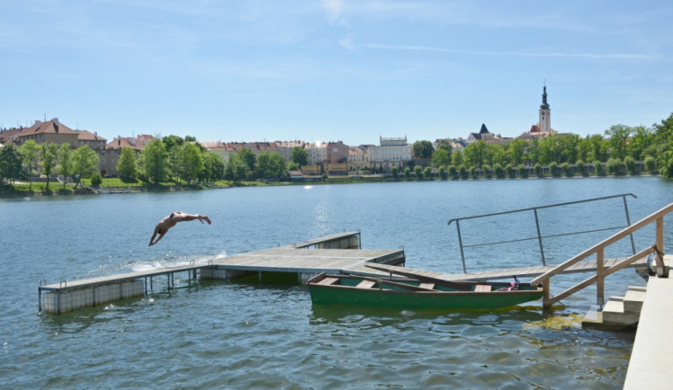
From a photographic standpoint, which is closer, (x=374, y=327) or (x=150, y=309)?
(x=374, y=327)

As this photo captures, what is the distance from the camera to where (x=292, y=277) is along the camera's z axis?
24.9 meters

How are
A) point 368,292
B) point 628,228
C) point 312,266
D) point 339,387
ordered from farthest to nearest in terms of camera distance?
1. point 312,266
2. point 368,292
3. point 628,228
4. point 339,387

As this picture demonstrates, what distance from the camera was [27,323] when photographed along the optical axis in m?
18.8

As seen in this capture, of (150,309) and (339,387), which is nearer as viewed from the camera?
(339,387)

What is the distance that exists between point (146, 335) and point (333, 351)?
5.95 metres

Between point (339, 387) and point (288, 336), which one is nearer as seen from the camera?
point (339, 387)

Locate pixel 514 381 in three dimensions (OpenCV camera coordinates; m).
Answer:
(3.87, 4.05, 12.51)

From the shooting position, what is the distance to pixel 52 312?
19797mm

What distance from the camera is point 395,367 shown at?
45.0 ft

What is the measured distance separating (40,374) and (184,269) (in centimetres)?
1050

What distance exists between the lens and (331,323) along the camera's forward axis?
17891mm

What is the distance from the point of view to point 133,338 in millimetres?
16953

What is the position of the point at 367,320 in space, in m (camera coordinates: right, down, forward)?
(0.97, 3.91, 17.98)

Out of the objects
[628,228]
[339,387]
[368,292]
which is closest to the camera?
[339,387]

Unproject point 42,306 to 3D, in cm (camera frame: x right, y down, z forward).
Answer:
(-1036, 394, 2028)

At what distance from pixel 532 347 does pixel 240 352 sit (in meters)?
7.58

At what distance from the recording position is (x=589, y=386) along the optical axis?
12.0 meters

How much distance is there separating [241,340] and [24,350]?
5999 millimetres

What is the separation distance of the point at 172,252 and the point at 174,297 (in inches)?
580

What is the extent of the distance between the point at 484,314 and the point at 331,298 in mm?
4998

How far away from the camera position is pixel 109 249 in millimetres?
38781

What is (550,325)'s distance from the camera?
16.4 m
